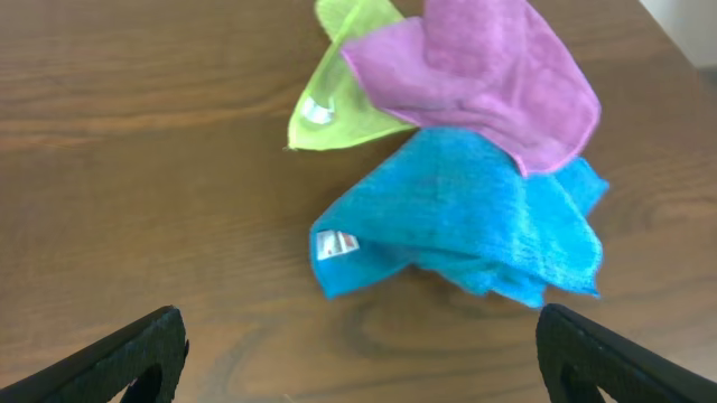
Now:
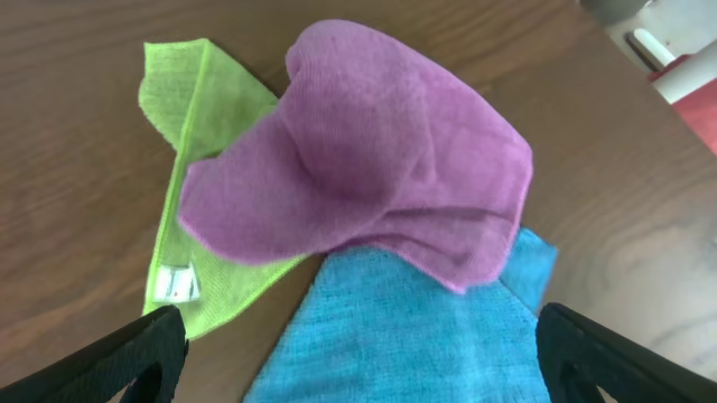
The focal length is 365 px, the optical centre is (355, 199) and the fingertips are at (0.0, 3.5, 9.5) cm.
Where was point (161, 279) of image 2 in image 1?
[307, 104]
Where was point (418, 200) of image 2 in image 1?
[500, 114]
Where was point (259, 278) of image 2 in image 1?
[370, 129]
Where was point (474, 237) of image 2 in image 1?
[542, 138]
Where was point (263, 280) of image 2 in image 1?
[373, 132]
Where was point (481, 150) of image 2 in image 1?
[559, 90]
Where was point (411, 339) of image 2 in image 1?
[479, 187]
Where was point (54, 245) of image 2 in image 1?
[240, 74]
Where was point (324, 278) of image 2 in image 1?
[417, 139]
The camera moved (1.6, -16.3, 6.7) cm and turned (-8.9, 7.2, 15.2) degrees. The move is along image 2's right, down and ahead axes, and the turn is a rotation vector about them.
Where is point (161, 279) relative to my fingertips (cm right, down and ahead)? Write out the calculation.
In image 1: (307, 104)
Lens distortion: small
Corrected for the turn = (307, 104) rotated by (8.9, -7.2, -15.2) degrees = (223, 61)
Shift in y = 61 - 279 = -218 px
Pixels from centre = 61 - 199 = -138 px
Depth = (focal length * move down - pixels from centre * move ahead) / shift = (365 * (-16.3) - (-138) * 6.7) / (-218) = (-5949.5 - (-924.6)) / (-218) = -5024.9 / (-218) = 23.0 cm
Right of the camera = (x - centre x) * depth / focal length = (161 - 355) * 23.0 / 365 = -12.2 cm
Down from the camera = (y - centre y) * depth / focal length = (279 - 199) * 23.0 / 365 = 5.0 cm
Offset = (right, down, depth) - fingertips = (-12.2, 5.0, 23.0) - (0.0, 3.5, 9.5) = (-12.2, 1.5, 13.5) cm
Would closing now pinch that exact spot? no
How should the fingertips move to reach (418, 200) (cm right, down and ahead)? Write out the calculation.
In image 1: (500, 114)
Lens distortion: small
Corrected for the turn = (500, 114) rotated by (8.9, -7.2, -15.2) degrees = (421, 26)
Shift in y = 26 - 200 = -174 px
Pixels from centre = 26 - 199 = -173 px
Depth = (focal length * move down - pixels from centre * move ahead) / shift = (365 * (-16.3) - (-173) * 6.7) / (-174) = (-5949.5 - (-1159.1)) / (-174) = -4790.4 / (-174) = 27.5 cm
Right of the camera = (x - centre x) * depth / focal length = (418 - 355) * 27.5 / 365 = 4.7 cm
Down from the camera = (y - centre y) * depth / focal length = (200 - 199) * 27.5 / 365 = 0.1 cm
Offset = (right, down, depth) - fingertips = (4.7, 0.1, 27.5) - (0.0, 3.5, 9.5) = (4.7, -3.4, 18.0) cm
Would closing now pinch that exact spot? no
